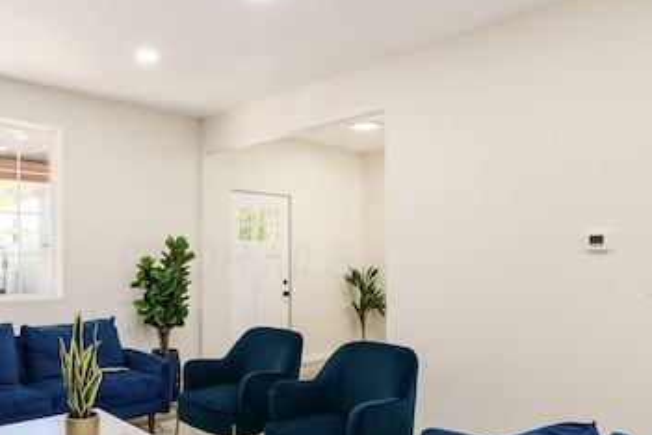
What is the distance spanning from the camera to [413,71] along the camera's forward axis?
4.10 m

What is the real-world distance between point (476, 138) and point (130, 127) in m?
3.16

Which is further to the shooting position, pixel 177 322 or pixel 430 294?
pixel 177 322

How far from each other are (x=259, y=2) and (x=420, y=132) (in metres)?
1.44

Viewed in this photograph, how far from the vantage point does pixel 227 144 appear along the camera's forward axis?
550 centimetres

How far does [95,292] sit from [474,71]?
3.54m

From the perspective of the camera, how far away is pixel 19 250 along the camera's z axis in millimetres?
4526

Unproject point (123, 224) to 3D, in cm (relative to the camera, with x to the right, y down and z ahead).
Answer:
(-193, 6, 498)

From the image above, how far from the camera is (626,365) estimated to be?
3.13 meters

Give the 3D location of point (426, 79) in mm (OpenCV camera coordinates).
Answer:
(653, -936, 4024)

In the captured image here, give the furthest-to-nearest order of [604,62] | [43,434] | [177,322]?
[177,322] → [604,62] → [43,434]

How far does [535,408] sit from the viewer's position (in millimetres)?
3387

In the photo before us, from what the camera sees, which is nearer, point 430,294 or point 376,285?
point 430,294

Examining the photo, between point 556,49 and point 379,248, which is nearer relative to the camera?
point 556,49

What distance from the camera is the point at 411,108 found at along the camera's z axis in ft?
13.4

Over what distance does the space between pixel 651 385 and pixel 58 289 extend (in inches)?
167

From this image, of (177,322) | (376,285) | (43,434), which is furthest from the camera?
(376,285)

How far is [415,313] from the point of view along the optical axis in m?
3.93

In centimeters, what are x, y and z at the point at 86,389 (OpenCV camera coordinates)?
(-110, 79, 234)

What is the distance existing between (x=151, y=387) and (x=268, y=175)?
3.22 m

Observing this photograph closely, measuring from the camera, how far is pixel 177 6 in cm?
323

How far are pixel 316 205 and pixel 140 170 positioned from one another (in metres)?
2.48

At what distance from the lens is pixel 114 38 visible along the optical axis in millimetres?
3587
